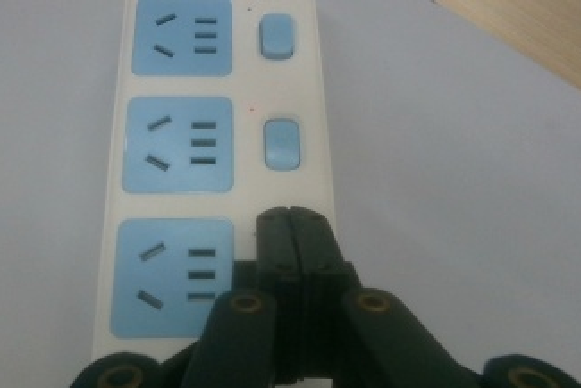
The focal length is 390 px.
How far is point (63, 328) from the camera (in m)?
0.14
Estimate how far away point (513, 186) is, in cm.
15.9
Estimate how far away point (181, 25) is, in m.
0.14
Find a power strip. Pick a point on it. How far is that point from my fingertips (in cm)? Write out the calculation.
Where the fingertips would meet: at (283, 237), depth ≈ 11.2 cm
Power strip: at (220, 168), depth ≈ 12.3 cm
Forward = object depth - fingertip depth = 12.3 - 11.2 = 1.1 cm
Right of the fingertips ≈ -1.9 cm
Down from the fingertips ≈ -2.1 cm
Distance = sqrt(forward^2 + right^2 + down^2) = sqrt(1.1^2 + (-1.9)^2 + (-2.1)^2) = 3.0 cm
